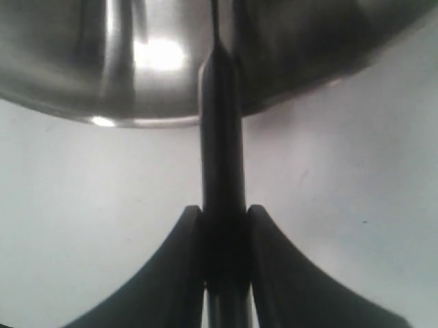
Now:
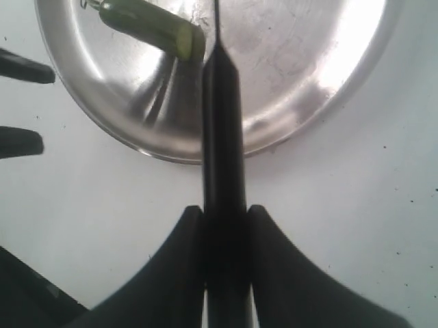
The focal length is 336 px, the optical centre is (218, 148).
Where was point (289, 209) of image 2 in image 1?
[436, 145]
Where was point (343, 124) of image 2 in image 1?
out of view
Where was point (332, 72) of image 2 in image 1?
out of view
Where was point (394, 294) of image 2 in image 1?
out of view
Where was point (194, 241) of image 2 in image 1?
on the gripper
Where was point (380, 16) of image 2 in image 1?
out of view
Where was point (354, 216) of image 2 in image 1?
out of view
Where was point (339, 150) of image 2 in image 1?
out of view
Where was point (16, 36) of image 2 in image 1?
out of view
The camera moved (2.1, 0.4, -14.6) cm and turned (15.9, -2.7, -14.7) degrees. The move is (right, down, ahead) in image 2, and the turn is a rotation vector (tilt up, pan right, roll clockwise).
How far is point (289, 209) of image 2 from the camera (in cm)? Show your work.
Match in image 1: (436, 145)
Lens distortion: small
With the camera's turn undone = (436, 145) rotated by (-15.9, 2.7, 14.7) degrees = (454, 305)
Disparity in x = 454 - 289 = 165 px
Pixels from centre = 454 - 218 = 236 px
Depth = (focal length * move right - pixels from centre * move ahead) / disparity = (336 * 2.1 - 236 * (-14.6)) / 165 = (705.6 - (-3445.6)) / 165 = 4151.2 / 165 = 25.2 cm
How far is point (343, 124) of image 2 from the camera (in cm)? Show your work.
Match in image 1: out of view, so can't triangulate
Depth: about 23.5 cm
